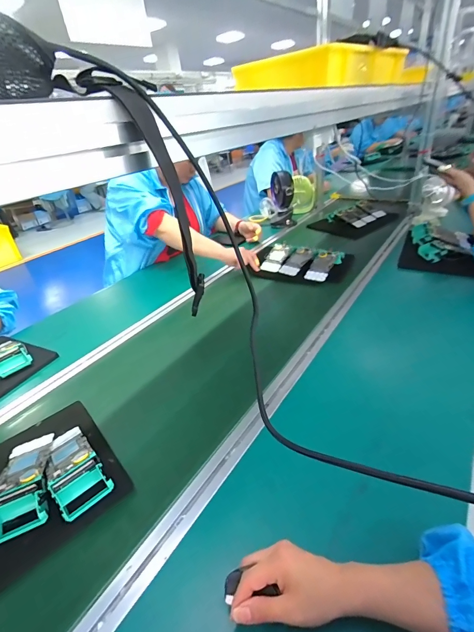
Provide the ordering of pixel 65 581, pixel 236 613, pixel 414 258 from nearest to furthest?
pixel 236 613
pixel 65 581
pixel 414 258

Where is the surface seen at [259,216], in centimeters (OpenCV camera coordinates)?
(12.3, -54.3, 176.5)

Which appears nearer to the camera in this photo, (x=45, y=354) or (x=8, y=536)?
(x=8, y=536)

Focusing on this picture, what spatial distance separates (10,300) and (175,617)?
38.95 inches

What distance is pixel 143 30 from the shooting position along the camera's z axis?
746 millimetres

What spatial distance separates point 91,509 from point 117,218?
1066 mm

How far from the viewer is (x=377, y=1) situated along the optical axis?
1.793 m

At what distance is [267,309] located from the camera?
3.290 feet

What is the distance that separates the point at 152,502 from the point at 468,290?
117.3 centimetres

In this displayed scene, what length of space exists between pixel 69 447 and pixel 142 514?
17.2 cm

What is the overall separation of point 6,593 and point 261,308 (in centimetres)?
78.8

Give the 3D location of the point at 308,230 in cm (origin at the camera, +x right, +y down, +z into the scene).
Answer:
(35.4, -42.4, 160.4)

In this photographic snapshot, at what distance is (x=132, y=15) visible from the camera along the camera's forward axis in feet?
2.377

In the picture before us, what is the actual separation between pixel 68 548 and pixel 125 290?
103.4 cm

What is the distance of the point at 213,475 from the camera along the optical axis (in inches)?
20.37

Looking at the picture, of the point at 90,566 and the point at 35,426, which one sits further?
the point at 35,426

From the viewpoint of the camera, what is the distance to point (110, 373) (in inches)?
30.01

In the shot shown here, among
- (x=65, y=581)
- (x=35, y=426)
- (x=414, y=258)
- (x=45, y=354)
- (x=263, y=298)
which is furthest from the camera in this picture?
(x=414, y=258)

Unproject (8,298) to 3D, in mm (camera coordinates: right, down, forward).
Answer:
(-736, -58, 1038)

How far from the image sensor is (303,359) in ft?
2.421

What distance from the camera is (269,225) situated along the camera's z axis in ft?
5.325

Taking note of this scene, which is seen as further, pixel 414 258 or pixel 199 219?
pixel 199 219

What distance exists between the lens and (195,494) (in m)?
0.494
